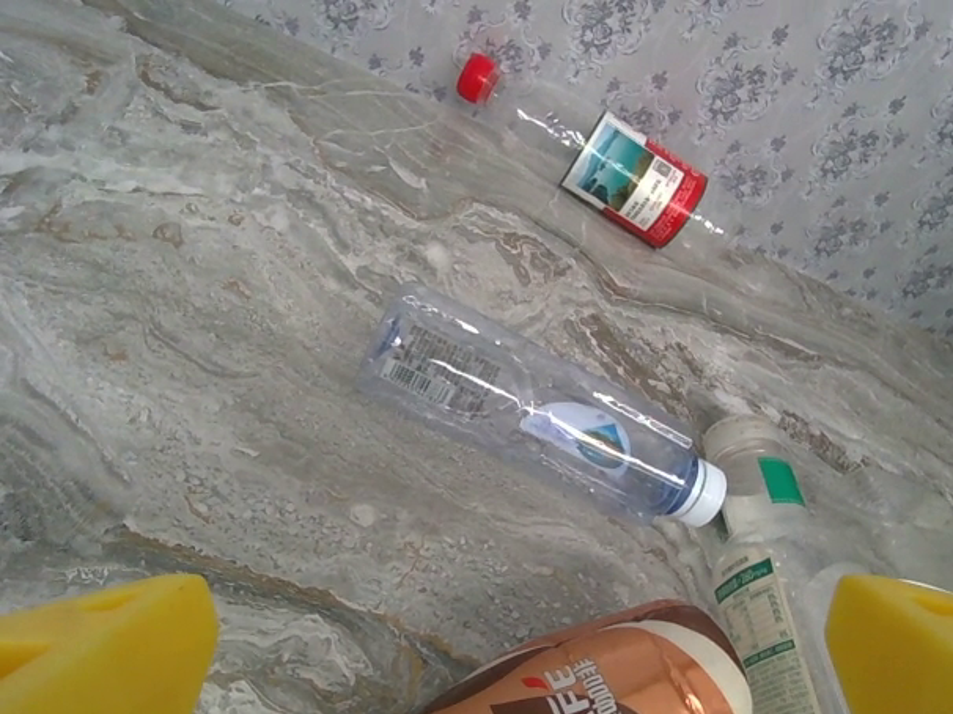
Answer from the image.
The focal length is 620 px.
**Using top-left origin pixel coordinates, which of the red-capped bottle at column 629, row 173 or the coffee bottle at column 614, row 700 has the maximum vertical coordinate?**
The coffee bottle.

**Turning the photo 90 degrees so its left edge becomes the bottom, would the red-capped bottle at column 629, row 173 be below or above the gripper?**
Above.

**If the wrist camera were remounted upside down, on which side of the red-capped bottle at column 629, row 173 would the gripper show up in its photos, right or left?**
Right.

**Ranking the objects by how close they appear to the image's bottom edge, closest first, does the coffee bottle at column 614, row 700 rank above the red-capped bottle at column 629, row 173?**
Yes.

